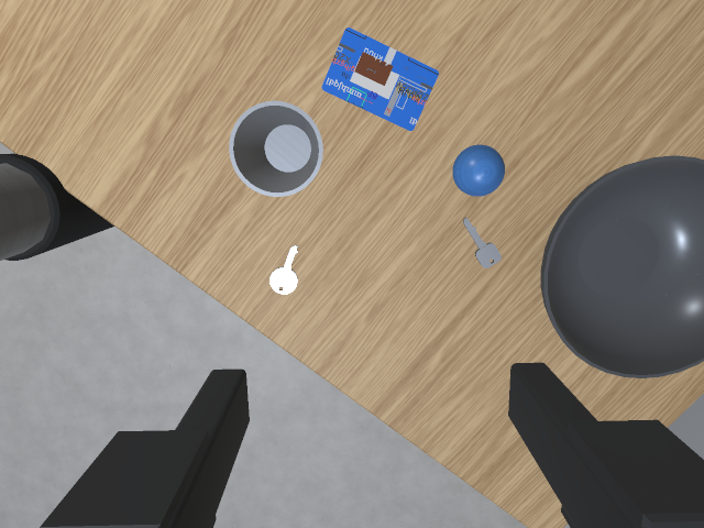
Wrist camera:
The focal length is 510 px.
Is the target, the key near 285,275, left or right of where the fingers are?
left
Is the target, the bowl near 631,270, left or right of where the fingers are?
right
Is the target, the key near 484,248, left or right of where the fingers are?
right
Is the target, the ball near 479,171, left or right of where the fingers are?
right
Is the target, the cup near 275,149, left or right of where the fingers are?
left
Is the target, the card near 380,79, left or right of where the fingers are?
right
Give me the side offset to pixel 675,333, measured from the fingertips.
right: 28.3 cm
Compute the distance between the fingertips and pixel 287,166.
roughly 30.9 cm
